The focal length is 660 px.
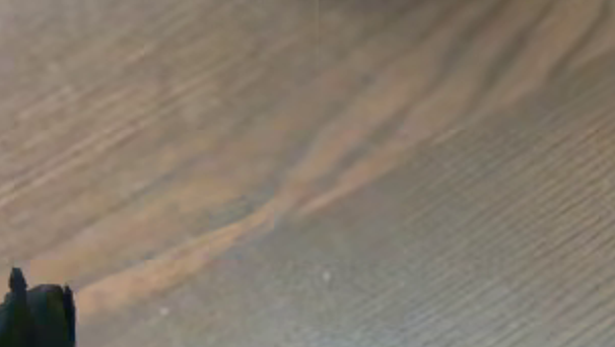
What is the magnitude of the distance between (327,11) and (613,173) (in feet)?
0.538

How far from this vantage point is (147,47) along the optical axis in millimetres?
355

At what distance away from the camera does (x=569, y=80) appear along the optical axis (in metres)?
0.308

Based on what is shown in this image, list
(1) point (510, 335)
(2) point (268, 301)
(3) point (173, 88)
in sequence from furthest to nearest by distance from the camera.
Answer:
(3) point (173, 88)
(2) point (268, 301)
(1) point (510, 335)

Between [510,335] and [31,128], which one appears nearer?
[510,335]

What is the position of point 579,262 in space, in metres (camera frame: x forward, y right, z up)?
(0.300, 0.127, -0.042)

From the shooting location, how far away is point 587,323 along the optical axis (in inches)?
11.67

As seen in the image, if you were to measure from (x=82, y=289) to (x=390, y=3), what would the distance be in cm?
20.9

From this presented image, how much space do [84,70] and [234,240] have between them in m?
0.122

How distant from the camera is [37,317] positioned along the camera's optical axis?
0.097m

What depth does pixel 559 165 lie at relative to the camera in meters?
0.306

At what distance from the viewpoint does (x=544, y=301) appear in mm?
301

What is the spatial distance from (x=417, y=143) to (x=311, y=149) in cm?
5.2

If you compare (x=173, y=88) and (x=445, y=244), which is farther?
(x=173, y=88)

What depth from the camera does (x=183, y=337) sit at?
0.335m

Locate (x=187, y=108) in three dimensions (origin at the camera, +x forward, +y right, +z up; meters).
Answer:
(0.347, -0.060, 0.034)

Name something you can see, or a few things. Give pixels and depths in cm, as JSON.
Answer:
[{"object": "table", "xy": [427, 45], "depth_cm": 32.5}]

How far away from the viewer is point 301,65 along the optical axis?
337mm
